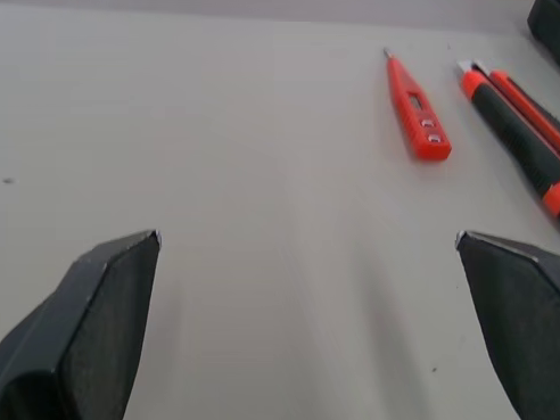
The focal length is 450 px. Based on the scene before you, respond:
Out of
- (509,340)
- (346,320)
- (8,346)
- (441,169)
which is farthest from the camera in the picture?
(441,169)

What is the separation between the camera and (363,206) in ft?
0.666

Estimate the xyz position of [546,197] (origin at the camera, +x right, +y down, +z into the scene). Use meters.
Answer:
(0.129, -0.006, 0.216)

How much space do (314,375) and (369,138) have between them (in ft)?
0.446

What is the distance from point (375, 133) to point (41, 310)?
0.204 metres

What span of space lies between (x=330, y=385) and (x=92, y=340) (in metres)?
0.097

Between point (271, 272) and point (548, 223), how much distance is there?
13.5 cm

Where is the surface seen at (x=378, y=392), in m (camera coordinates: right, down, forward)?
(0.032, 0.059, 0.144)

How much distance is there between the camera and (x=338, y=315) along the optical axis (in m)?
0.162

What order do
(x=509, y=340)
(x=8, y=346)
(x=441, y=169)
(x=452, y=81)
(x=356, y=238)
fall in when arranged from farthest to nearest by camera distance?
(x=452, y=81) > (x=441, y=169) > (x=356, y=238) > (x=509, y=340) > (x=8, y=346)

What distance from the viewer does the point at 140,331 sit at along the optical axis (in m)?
0.091

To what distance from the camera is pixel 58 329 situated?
0.061 m

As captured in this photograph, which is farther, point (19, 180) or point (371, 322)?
point (19, 180)

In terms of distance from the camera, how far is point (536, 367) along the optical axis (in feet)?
0.242

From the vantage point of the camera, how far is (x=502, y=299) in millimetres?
86

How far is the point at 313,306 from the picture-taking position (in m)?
0.164

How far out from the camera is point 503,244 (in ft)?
0.284

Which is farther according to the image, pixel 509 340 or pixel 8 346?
pixel 509 340

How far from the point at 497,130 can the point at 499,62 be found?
0.303 ft

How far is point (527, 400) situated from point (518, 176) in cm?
18.1

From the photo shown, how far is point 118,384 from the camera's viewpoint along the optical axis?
7.5 cm

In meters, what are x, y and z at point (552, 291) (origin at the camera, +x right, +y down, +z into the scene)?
(0.043, 0.013, 0.071)

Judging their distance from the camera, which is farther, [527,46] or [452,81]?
[527,46]
